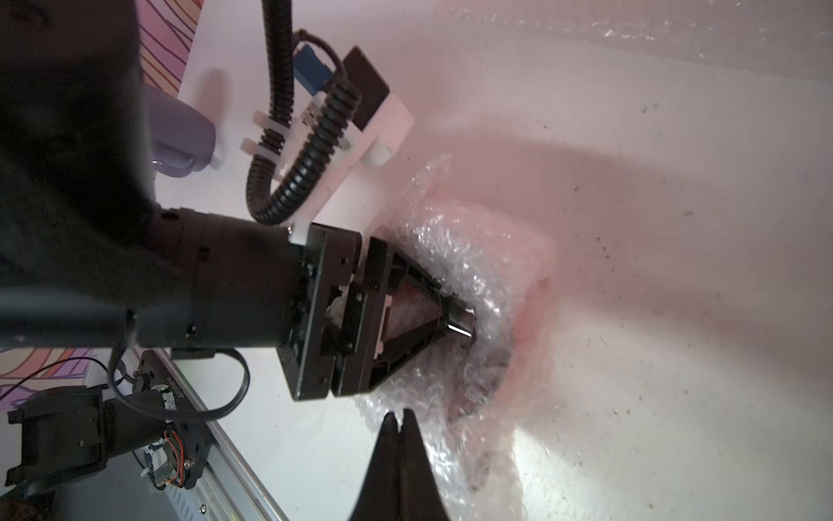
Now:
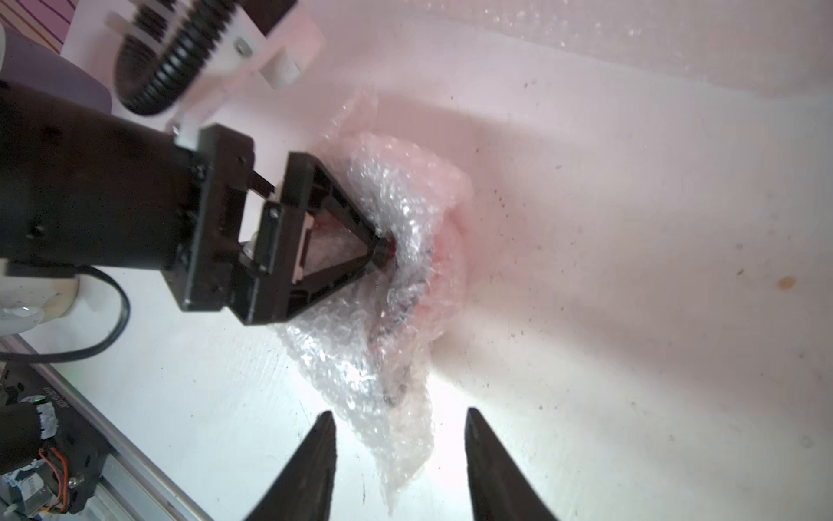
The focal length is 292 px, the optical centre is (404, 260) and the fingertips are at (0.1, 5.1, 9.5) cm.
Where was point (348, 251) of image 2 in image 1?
[421, 316]
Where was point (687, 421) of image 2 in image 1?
out of view
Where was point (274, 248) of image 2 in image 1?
[359, 329]
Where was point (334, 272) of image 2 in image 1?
[410, 339]
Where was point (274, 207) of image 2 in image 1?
[359, 292]
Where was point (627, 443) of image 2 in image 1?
out of view
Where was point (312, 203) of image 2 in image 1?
[391, 285]
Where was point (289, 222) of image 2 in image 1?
[371, 305]
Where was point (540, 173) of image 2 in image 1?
[660, 220]
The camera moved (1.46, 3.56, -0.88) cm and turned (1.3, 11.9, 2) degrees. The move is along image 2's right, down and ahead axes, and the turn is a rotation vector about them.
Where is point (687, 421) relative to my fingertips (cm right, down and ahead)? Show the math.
Same point in image 1: out of view, so can't triangulate
Depth by eye ~ 16.9 cm
Right of the camera ~ 16.4 cm
Down from the camera ~ 8.7 cm
From the fingertips = (right, down, depth) - fingertips = (16.4, 8.7, 16.9) - (0.1, 5.1, 9.5) = (16.3, 3.6, 7.4) cm
Between the fingers? no
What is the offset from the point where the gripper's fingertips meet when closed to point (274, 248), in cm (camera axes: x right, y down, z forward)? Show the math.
Same point in image 1: (359, 329)
Lens distortion: small
Corrected for the turn = (359, 329) rotated by (-1.3, -11.9, -2) degrees = (296, 343)
Parallax in y = 343 - 248 = 95 px
Pixels from centre = 343 - 260 = 83 px
Depth = (focal length * move down - pixels from centre * move ahead) / parallax = (292 * 3.56 - 83 * (-0.88)) / 95 = (1039.52 - (-73.04)) / 95 = 1112.56 / 95 = 11.7 cm
Right of the camera = (x - centre x) * depth / focal length = (274 - 404) * 11.7 / 292 = -5.2 cm
Down from the camera = (y - centre y) * depth / focal length = (248 - 260) * 11.7 / 292 = -0.5 cm
From the fingertips = (right, down, depth) - fingertips = (-5.2, -0.5, 11.7) - (0.1, 5.1, 9.5) = (-5.3, -5.6, 2.2) cm
Between the fingers? no
